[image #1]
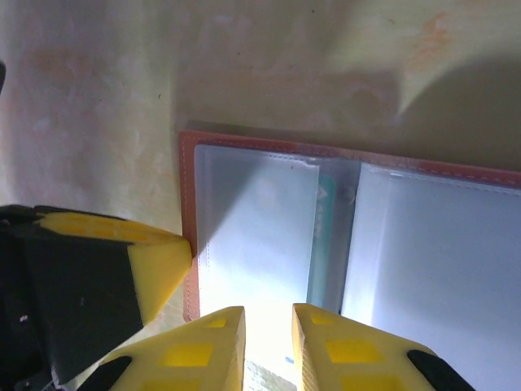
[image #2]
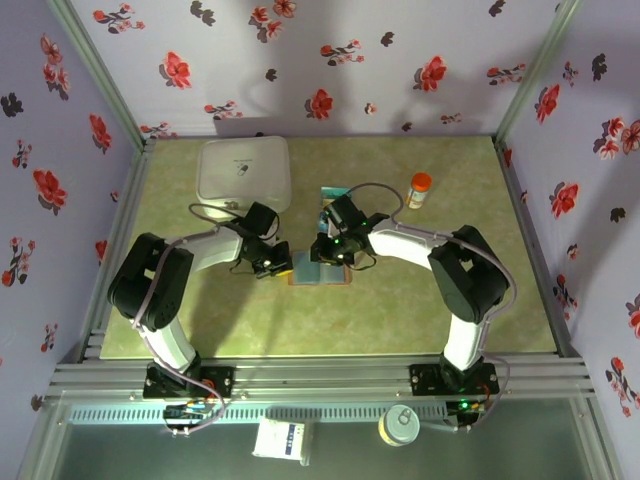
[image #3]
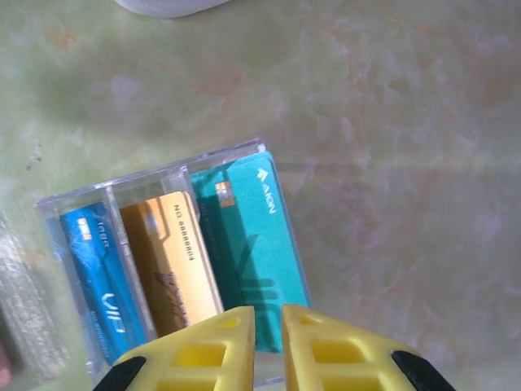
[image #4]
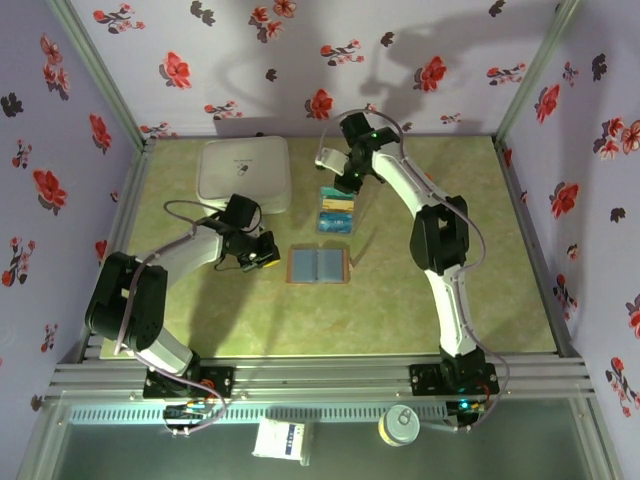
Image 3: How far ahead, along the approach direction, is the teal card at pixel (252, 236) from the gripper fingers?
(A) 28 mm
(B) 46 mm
B
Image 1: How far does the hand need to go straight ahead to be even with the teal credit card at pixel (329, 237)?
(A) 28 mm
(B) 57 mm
A
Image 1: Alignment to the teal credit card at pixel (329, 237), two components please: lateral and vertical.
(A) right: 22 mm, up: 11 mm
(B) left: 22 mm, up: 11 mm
A
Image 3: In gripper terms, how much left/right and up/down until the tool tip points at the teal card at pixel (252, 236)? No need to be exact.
left: 6 mm, up: 0 mm
